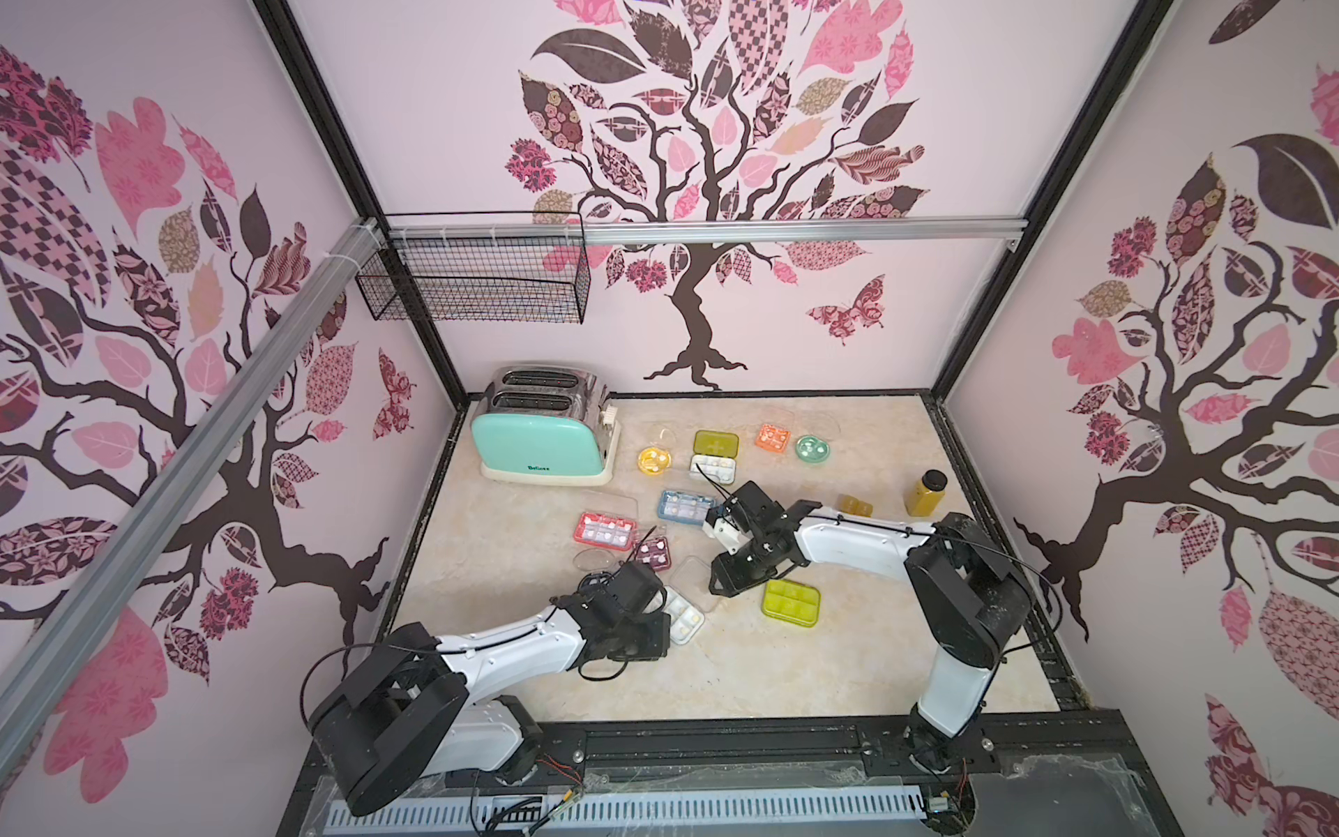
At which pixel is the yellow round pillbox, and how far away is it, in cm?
(654, 462), 109.3 cm
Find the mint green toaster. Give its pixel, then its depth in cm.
(540, 424), 97.9 cm
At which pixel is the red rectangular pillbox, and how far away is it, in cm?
(595, 529), 98.9 cm
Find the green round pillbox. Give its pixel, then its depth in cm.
(810, 448), 112.6 cm
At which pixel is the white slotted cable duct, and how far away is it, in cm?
(421, 817), 70.7 cm
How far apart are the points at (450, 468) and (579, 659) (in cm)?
64.4
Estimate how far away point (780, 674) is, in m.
0.84
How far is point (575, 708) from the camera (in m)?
0.80
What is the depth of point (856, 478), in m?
1.09
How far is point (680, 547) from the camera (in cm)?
97.2
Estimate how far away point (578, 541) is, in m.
0.97
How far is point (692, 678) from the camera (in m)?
0.83
